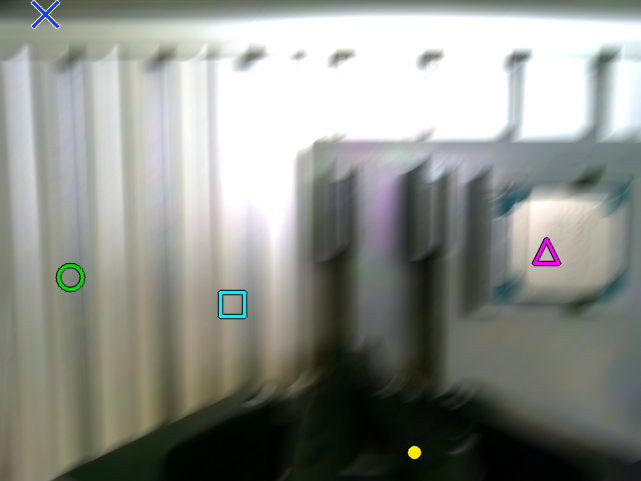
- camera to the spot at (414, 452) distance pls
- 7.5 cm
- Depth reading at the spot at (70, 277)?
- 18.3 cm
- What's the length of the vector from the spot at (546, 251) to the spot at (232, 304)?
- 13.8 cm
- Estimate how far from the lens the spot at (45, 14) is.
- 17.5 cm
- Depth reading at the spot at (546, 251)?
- 16.1 cm
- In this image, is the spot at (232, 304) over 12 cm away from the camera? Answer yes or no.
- yes
